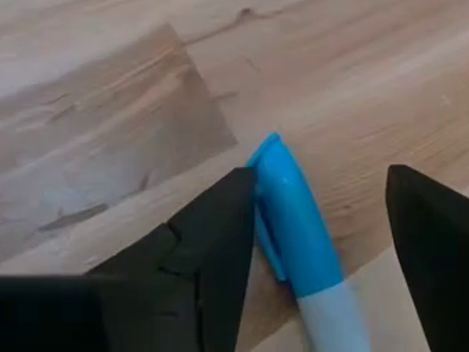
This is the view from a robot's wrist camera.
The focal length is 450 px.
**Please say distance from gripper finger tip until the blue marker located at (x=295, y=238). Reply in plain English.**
Straight-line range from the fingertips to the blue marker located at (x=295, y=238): 1.5 centimetres.

